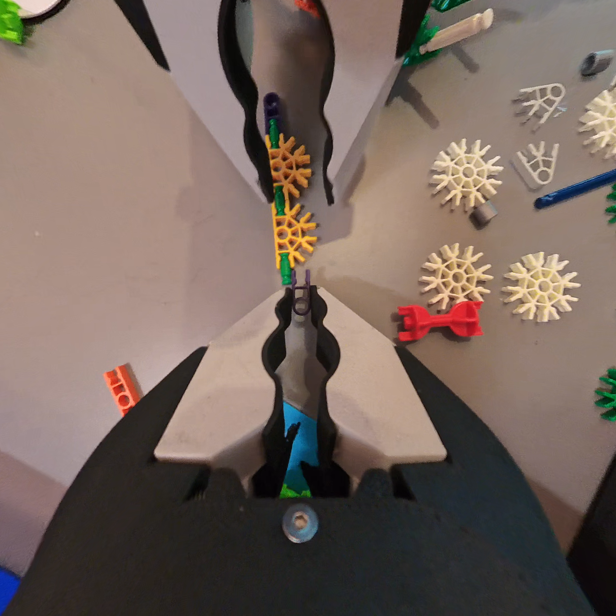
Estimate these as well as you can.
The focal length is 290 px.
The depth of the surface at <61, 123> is 17 centimeters.
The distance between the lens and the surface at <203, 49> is 9 centimeters.
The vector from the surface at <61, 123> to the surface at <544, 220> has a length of 28 centimeters.
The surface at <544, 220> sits 17 centimeters from the camera.
